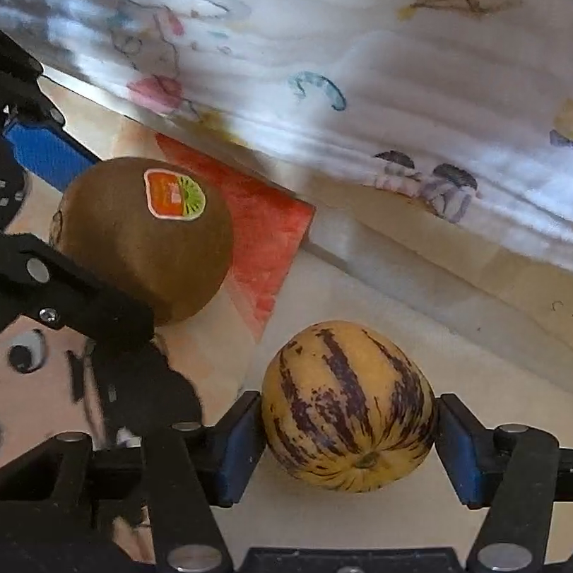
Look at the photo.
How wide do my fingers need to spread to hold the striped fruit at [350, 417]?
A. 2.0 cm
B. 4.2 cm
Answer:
B. 4.2 cm
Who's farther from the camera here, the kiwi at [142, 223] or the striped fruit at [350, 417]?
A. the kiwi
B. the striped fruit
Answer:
A. the kiwi
